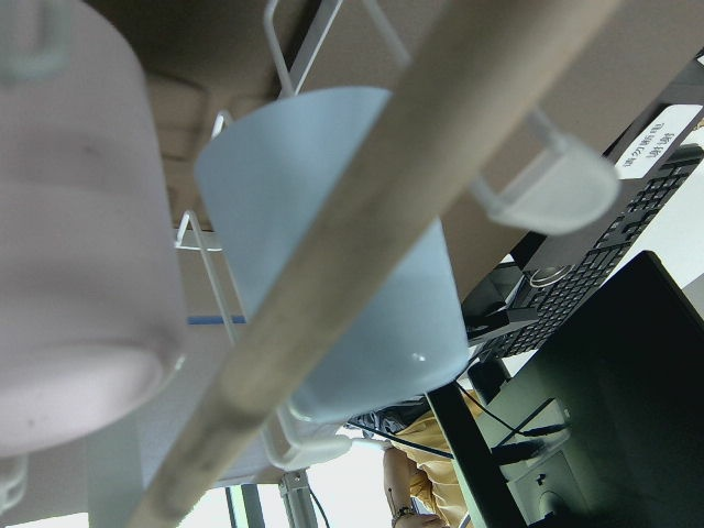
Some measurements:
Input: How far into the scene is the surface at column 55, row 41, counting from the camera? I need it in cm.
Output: ~10.6 centimeters
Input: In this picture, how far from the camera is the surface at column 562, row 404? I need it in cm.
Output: ~53.2 centimeters
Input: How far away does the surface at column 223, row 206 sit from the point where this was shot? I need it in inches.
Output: ~5.9 inches
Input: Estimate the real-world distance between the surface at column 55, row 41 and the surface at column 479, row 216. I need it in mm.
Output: ~313 millimeters
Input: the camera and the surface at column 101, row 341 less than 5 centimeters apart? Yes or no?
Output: no
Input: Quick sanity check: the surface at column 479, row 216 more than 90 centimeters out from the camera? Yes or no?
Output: no
